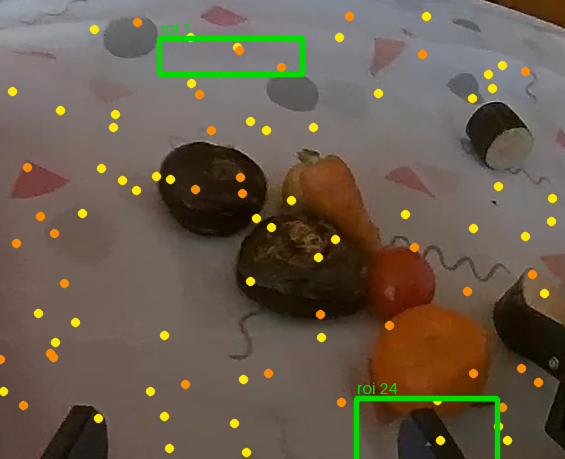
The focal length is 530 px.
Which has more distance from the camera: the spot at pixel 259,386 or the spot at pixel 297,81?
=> the spot at pixel 297,81
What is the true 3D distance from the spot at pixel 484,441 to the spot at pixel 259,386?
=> 8.7 cm
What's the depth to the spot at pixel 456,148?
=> 31.1 cm
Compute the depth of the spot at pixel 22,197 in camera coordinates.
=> 19.8 cm
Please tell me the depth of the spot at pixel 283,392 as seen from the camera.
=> 17.0 cm
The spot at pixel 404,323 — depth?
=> 17.0 cm
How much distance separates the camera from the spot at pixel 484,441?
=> 17.5 cm
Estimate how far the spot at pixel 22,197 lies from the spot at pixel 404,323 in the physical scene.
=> 15.5 cm
